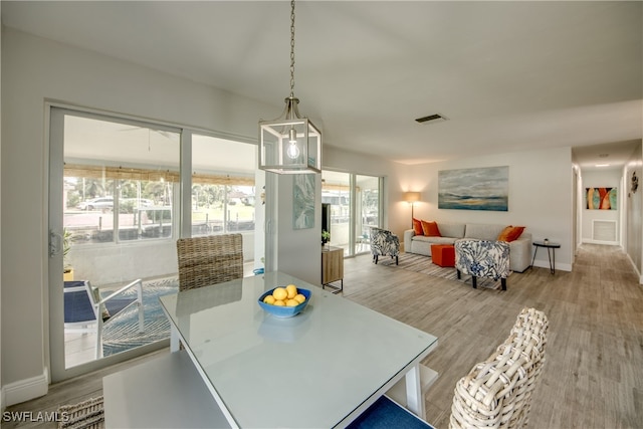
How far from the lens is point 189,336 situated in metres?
1.17

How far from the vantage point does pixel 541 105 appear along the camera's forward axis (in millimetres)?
3021

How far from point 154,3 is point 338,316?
2129 mm

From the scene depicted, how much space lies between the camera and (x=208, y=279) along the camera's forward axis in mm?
2045

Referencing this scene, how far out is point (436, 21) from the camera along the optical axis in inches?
65.3

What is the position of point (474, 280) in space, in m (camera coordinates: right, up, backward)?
(2.44, -1.06, -4.04)

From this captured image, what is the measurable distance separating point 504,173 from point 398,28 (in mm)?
5515

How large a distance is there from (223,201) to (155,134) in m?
0.96

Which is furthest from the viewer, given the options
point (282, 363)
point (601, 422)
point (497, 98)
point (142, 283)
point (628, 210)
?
point (628, 210)

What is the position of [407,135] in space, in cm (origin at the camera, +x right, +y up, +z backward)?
(150, 138, -441)

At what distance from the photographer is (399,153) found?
600 centimetres

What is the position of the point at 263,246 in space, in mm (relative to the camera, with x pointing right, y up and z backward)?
(-728, -405, -3193)

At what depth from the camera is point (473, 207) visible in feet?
20.6

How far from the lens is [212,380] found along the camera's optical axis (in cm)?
89

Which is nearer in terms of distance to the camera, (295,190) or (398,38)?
(398,38)

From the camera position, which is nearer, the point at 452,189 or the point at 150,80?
the point at 150,80

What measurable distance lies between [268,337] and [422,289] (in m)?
3.38

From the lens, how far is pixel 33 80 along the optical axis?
1.77 meters

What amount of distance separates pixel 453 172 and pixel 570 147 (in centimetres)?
220

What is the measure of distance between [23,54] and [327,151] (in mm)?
4263

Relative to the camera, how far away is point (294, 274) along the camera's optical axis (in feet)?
10.8

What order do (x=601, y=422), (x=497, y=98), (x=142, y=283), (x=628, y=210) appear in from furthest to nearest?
1. (x=628, y=210)
2. (x=497, y=98)
3. (x=142, y=283)
4. (x=601, y=422)

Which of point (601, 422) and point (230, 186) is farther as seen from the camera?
point (230, 186)
